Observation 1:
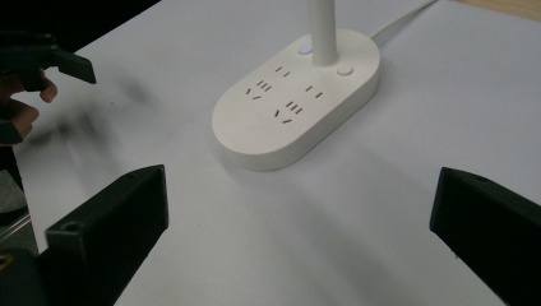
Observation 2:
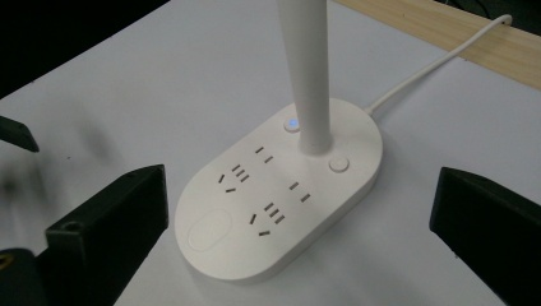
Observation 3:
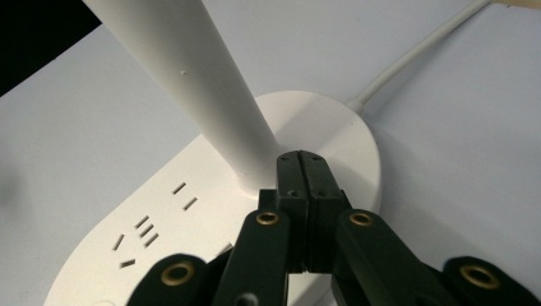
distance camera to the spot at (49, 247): 191 mm
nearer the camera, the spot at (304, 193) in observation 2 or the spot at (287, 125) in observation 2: the spot at (304, 193) in observation 2
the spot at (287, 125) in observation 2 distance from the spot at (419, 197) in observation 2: 117 mm
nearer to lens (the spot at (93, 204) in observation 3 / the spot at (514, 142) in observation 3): the spot at (514, 142) in observation 3
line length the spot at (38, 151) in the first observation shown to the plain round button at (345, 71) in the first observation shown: 378 mm
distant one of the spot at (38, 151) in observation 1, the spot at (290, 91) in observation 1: the spot at (38, 151) in observation 1
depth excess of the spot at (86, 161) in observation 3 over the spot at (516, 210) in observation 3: 113 mm
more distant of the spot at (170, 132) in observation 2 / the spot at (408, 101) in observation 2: the spot at (170, 132) in observation 2
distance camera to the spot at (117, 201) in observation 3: 192 mm
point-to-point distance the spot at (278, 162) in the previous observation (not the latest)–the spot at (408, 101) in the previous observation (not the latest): 142 mm
